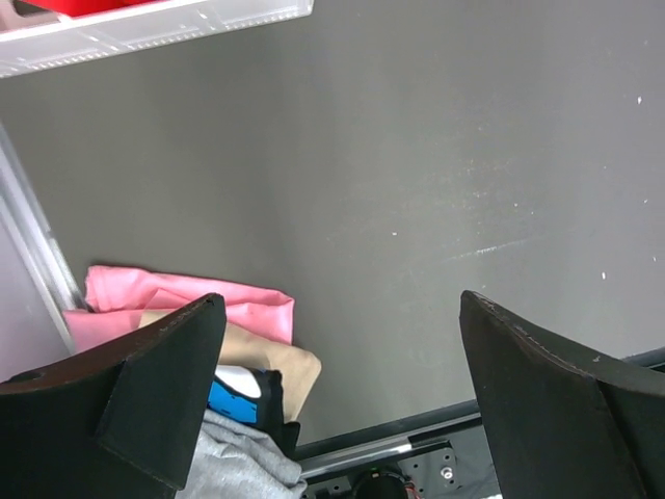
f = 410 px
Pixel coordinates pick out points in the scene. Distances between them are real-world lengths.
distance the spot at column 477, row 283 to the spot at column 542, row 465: 37.1 cm
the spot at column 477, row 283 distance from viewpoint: 44.1 cm
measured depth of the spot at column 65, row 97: 34.7 cm
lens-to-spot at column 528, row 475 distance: 9.3 cm
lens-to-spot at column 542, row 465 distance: 8.7 cm
